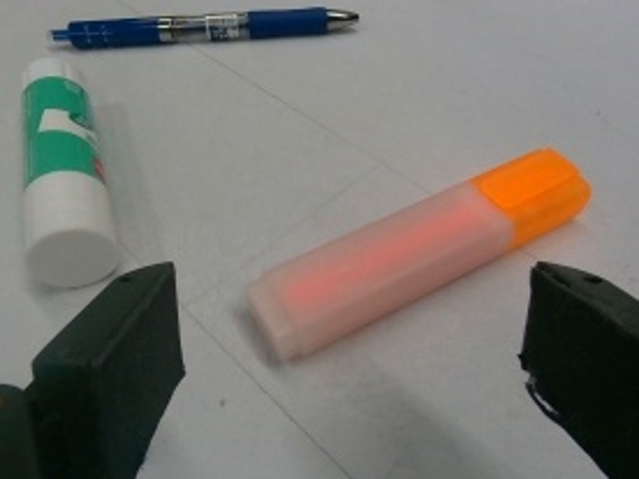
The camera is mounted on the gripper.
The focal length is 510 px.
Query: What depth direction, closer to the camera or farther from it, takes the blue pen at (204, 26) to the glue stick at (63, 172)?
Result: Closer
Query: Which is it for the blue pen at (204, 26) to reach the orange highlighter at (420, 253): farther from the camera, or closer to it?
Result: Closer
Query: Image question: is the blue pen at (204, 26) up or down from the orange highlighter at (420, 253)?
Result: Up
Query: Centring the orange highlighter at (420, 253) horizontally in the frame: does it need to travel right or left?
Result: Left
Query: Which horizontal direction in the frame leads the glue stick at (63, 172) to the orange highlighter at (420, 253)?
Result: Right
Query: To be placed on the orange highlighter at (420, 253), does the glue stick at (63, 172) have to go down or up in the frame?
Result: Down
Query: In the photo, does the orange highlighter at (420, 253) lie right or left of the blue pen at (204, 26)?
Result: Right
